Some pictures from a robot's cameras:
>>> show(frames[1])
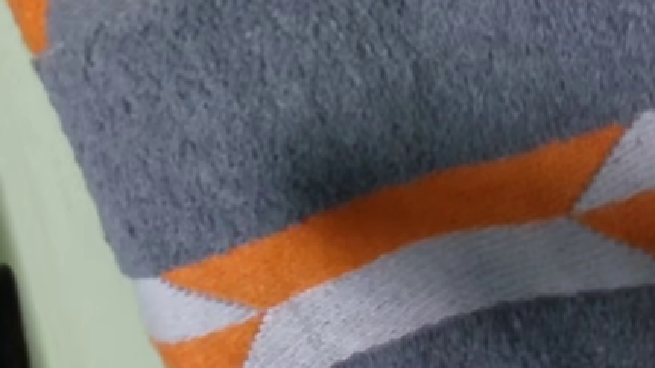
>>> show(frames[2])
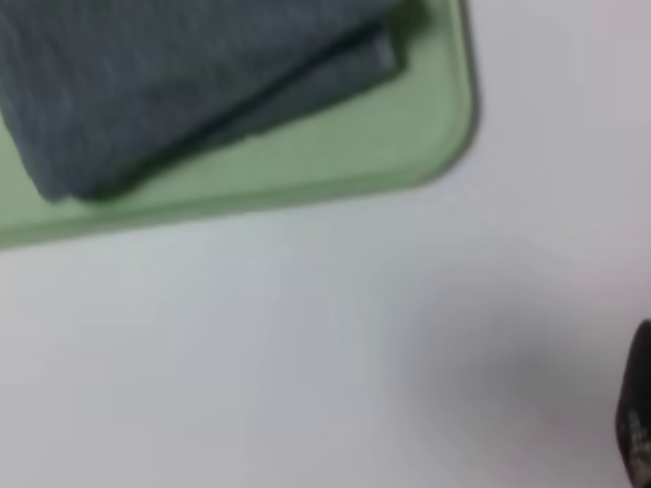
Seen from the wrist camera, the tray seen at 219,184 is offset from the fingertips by 16 mm left.
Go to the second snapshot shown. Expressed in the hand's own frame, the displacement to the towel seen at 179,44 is 30 mm left, 7 mm up and 208 mm forward.
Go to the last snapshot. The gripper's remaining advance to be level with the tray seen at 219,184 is 228 mm.
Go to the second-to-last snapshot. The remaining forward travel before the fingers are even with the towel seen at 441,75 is 50 mm.
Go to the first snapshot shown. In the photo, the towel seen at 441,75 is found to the right of the gripper.
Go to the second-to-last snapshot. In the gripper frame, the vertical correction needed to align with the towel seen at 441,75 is 15 mm up.
